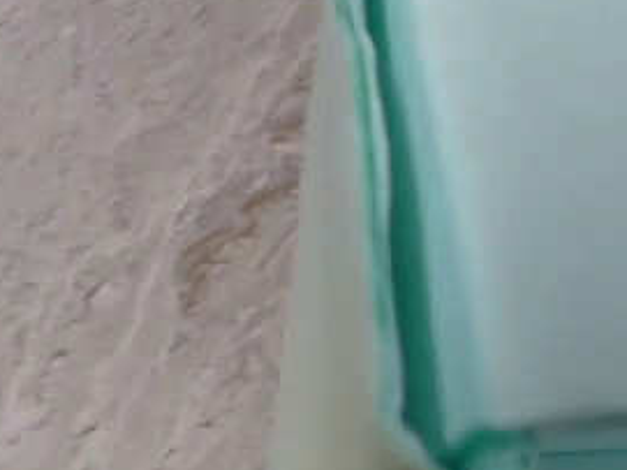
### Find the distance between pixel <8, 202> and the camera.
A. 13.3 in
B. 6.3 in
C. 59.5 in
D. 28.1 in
B

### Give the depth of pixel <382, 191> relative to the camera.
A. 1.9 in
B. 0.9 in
A

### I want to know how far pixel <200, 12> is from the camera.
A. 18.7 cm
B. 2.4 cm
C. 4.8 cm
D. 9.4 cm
A

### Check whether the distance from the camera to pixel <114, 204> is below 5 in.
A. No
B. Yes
A

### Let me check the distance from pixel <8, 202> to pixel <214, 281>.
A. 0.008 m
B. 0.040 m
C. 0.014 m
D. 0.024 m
B

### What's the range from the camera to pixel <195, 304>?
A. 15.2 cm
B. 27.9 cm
A

